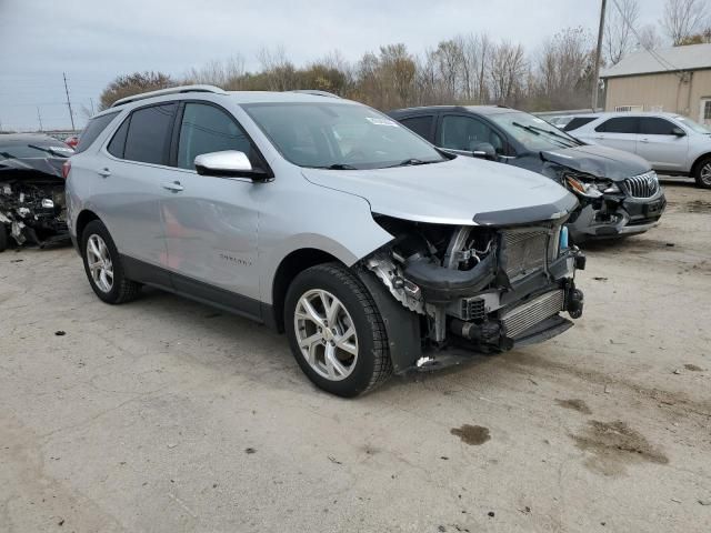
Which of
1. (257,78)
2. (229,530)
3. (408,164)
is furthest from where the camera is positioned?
(257,78)

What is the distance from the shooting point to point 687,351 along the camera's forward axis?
13.7 ft

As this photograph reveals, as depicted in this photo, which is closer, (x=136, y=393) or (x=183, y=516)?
(x=183, y=516)

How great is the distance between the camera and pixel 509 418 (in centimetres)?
334

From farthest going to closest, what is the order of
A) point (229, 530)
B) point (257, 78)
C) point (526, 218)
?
1. point (257, 78)
2. point (526, 218)
3. point (229, 530)

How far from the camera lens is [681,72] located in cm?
3084

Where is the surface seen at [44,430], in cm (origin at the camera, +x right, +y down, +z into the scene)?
(-178, 94, 340)

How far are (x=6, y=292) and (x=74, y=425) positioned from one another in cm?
372

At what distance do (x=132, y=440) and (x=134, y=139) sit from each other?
2826 mm

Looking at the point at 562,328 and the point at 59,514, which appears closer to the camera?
the point at 59,514

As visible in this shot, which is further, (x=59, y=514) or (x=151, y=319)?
(x=151, y=319)

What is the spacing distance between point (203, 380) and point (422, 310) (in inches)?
64.7

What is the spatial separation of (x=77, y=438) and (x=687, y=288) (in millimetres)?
5278

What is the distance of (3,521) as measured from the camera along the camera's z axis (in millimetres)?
2631

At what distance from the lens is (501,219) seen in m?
3.14

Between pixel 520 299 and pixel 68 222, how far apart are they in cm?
467

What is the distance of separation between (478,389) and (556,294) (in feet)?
2.52

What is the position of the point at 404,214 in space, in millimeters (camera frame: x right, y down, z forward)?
(262, -274, 3141)

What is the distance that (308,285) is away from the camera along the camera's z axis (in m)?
3.51

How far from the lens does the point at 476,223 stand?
3.07 meters

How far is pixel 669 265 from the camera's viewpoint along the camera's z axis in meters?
6.46

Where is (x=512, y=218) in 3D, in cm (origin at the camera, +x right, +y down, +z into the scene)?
(85, -26, 319)

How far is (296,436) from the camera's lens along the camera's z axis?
3227mm
